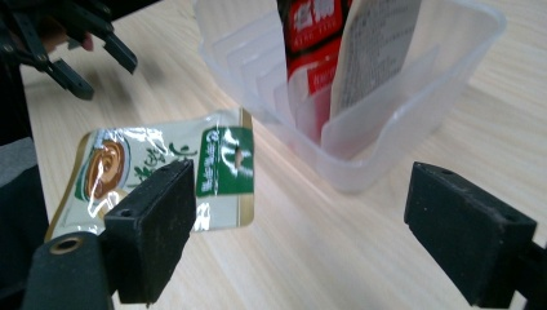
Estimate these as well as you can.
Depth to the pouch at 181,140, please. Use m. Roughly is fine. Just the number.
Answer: 0.27
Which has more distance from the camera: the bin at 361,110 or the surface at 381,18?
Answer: bin at 361,110
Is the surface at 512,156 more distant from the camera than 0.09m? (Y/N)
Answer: Y
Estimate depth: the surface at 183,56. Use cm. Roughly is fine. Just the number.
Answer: 38
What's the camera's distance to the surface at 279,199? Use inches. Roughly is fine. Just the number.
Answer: 9
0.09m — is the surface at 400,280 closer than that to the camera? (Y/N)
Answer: N
